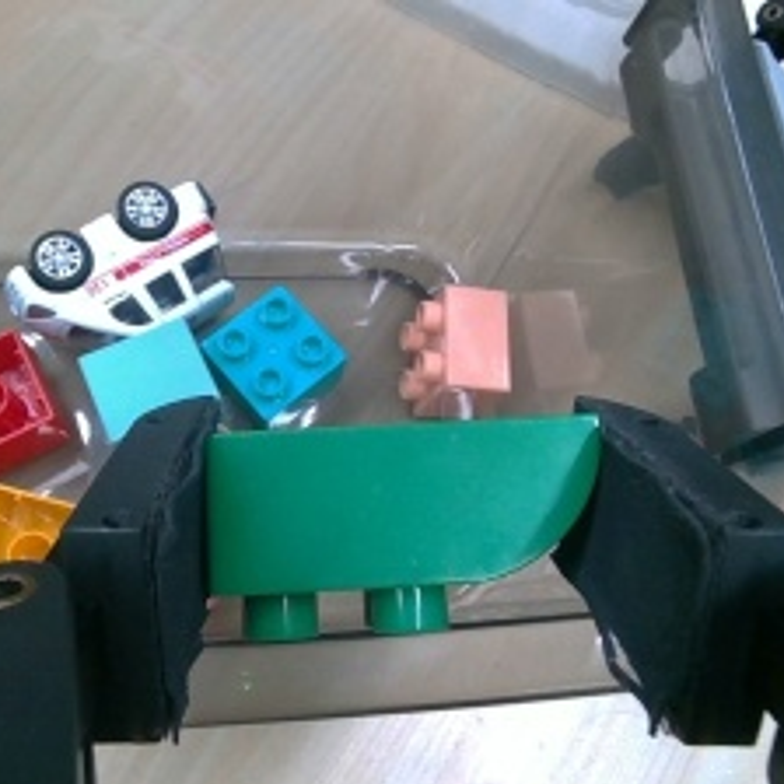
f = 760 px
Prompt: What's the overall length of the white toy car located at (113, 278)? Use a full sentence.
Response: In the real world, the longest dimension of the white toy car located at (113, 278) is about 2.4 inches.

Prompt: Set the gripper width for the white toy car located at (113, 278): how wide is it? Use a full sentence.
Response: The width across the white toy car located at (113, 278) works out to 1.3 inches.

